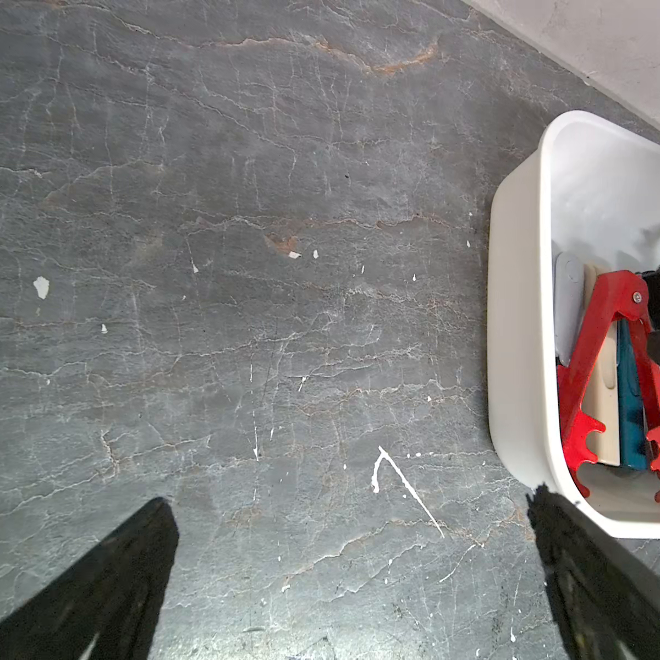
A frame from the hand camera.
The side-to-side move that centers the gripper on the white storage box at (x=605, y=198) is 216 mm to the right.
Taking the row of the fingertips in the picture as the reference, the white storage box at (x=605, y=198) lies above it.
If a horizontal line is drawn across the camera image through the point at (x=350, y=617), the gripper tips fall above it.
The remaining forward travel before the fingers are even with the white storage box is 267 mm.
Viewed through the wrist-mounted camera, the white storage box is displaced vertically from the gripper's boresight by 28 mm up.
